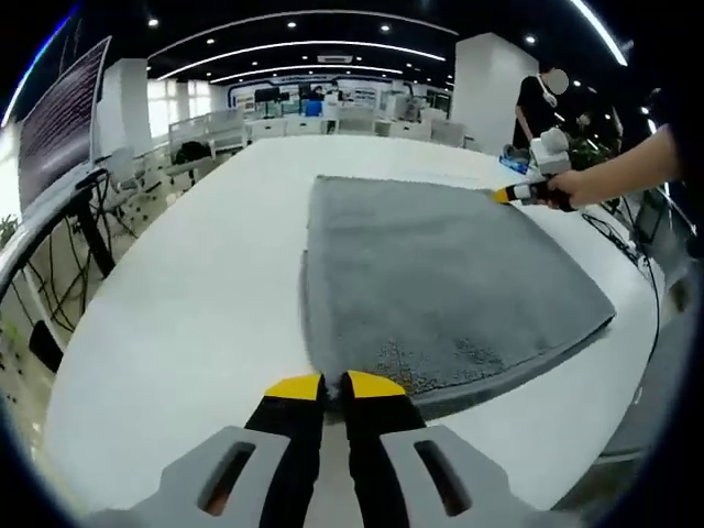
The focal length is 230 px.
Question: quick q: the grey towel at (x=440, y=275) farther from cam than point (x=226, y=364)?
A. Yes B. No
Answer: A

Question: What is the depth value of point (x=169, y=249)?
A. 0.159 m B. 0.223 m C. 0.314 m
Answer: B

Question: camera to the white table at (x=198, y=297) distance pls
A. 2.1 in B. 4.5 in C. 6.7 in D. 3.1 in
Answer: C

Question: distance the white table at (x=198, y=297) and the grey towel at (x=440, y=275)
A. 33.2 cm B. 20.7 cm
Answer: B

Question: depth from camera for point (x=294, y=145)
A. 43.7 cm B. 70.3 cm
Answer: B

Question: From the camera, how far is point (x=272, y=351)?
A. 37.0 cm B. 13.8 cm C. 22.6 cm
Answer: B

